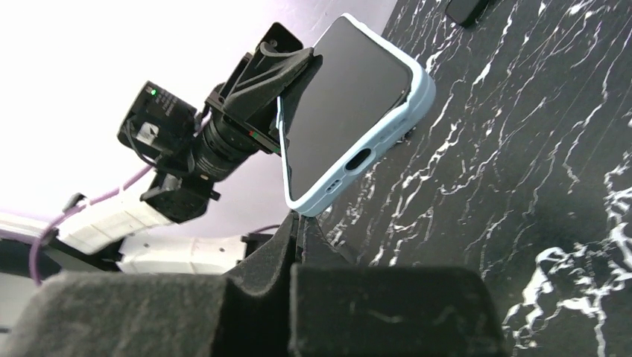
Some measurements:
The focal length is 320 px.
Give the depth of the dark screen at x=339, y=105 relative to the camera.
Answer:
145 millimeters.
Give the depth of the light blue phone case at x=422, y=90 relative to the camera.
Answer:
107 millimeters.
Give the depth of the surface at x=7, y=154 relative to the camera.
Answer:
664 millimeters.
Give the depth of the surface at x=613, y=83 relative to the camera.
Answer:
247 millimeters.
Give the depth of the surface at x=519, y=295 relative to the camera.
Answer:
259 millimeters.
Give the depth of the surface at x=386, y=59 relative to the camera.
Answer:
129 millimeters.
